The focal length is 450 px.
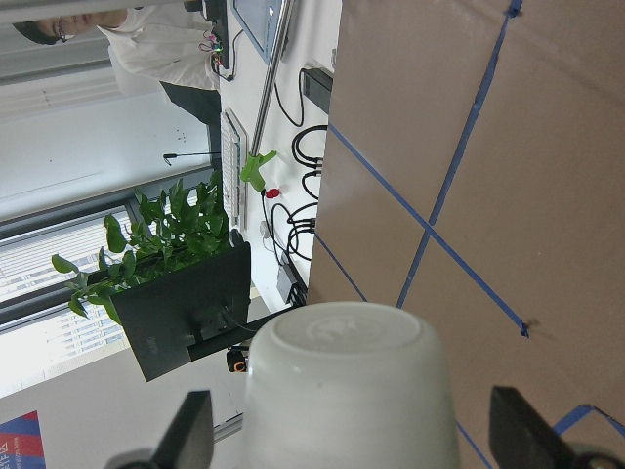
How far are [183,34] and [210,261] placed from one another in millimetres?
840

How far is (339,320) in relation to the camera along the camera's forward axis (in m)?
0.176

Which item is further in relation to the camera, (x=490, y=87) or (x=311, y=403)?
(x=490, y=87)

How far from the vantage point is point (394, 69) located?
51.1cm

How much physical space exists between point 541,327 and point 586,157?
179mm

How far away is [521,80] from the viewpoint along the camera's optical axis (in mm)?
377

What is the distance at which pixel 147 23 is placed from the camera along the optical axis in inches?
54.17

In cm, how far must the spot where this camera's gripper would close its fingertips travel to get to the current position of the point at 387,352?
2.1

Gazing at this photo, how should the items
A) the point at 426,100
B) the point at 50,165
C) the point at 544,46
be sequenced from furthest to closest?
the point at 50,165, the point at 426,100, the point at 544,46

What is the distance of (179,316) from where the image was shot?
1093 mm

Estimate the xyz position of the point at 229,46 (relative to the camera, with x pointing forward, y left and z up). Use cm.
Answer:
(113.4, 21.1, 47.0)

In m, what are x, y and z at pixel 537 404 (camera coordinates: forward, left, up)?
(0.484, -0.238, -0.181)

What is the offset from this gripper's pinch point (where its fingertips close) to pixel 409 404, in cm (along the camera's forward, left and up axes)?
(0.6, -2.3, -0.4)

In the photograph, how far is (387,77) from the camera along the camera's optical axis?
52.6cm

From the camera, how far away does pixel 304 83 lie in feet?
2.631

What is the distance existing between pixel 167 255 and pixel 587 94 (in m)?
2.888

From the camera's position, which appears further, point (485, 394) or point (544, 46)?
point (485, 394)

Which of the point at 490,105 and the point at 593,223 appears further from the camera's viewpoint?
the point at 490,105

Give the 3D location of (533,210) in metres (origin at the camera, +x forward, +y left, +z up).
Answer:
(0.408, -0.197, 0.022)

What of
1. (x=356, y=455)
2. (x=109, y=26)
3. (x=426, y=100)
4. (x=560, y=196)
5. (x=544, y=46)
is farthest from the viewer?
(x=109, y=26)

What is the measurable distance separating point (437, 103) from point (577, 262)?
0.673ft

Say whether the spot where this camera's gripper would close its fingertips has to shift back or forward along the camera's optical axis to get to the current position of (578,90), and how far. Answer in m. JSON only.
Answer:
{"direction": "forward", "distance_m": 0.178}

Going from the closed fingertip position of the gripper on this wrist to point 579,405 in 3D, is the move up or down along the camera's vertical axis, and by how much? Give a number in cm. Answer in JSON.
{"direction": "down", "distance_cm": 10.7}

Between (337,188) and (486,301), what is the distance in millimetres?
304

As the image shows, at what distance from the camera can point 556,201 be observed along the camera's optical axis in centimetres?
38.5

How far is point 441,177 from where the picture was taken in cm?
50.1

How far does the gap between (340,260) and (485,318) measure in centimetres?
32.5
